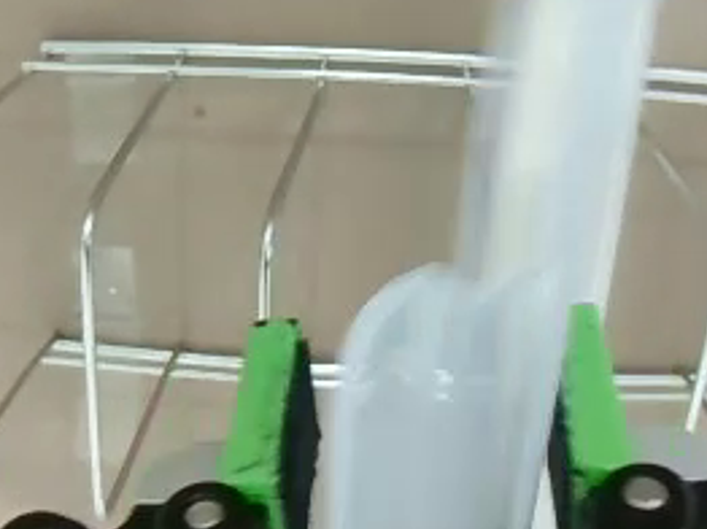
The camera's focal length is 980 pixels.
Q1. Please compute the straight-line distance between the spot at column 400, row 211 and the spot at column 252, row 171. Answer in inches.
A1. roughly 1.6 inches

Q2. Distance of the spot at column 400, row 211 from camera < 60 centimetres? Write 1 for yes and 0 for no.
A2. 1

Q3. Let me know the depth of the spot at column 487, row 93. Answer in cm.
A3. roughly 25.1 centimetres

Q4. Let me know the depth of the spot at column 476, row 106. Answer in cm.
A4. roughly 25.3 centimetres

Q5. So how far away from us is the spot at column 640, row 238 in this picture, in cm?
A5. roughly 26.6 centimetres

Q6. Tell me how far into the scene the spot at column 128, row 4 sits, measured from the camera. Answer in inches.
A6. roughly 9.6 inches

